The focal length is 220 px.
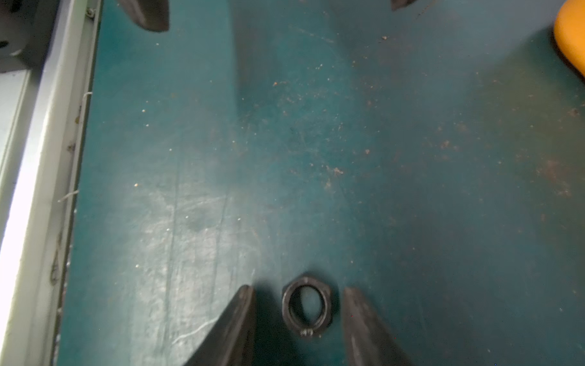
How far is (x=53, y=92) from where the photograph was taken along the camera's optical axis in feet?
0.434

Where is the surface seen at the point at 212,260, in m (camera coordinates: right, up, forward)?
(-0.038, -0.034, 0.105)

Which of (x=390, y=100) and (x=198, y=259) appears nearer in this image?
(x=198, y=259)

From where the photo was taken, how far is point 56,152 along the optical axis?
0.121m

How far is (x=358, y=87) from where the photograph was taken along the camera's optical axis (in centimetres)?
14.3

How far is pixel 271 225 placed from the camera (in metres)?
0.112

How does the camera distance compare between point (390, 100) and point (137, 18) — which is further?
point (390, 100)

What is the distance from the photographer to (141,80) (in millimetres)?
139

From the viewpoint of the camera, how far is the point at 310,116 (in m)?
0.134

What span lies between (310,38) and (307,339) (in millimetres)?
173

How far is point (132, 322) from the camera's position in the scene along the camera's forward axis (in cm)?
9.6

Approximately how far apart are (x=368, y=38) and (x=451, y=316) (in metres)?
0.170

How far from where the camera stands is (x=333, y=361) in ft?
0.308

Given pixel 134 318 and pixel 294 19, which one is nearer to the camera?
pixel 134 318

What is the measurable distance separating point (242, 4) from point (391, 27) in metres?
0.117

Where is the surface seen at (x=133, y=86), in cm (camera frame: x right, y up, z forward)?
(-10.1, 5.8, 13.7)

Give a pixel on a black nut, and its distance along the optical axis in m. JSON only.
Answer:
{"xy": [288, 310], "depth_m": 0.096}

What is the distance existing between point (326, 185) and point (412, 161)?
0.053 m
